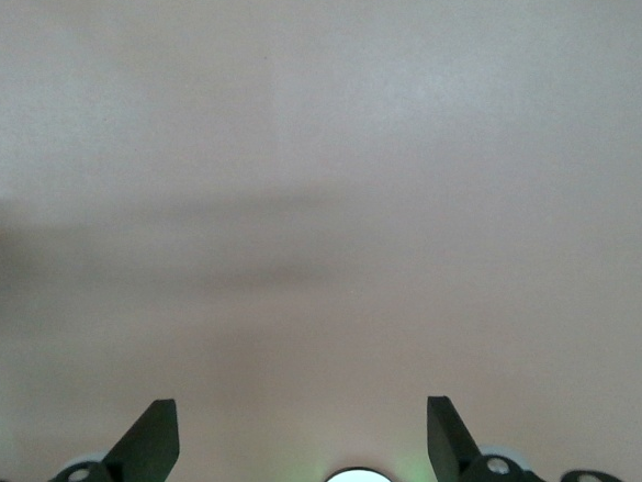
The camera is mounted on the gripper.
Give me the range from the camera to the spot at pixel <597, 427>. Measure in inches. about 26.8 inches
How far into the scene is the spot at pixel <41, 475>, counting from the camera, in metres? about 0.771 metres
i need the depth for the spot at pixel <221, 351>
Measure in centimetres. about 69.4 centimetres
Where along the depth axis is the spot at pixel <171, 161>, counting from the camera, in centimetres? about 62.8 centimetres
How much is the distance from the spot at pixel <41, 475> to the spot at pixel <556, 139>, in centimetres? about 102.9 centimetres
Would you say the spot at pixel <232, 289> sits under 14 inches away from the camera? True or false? false
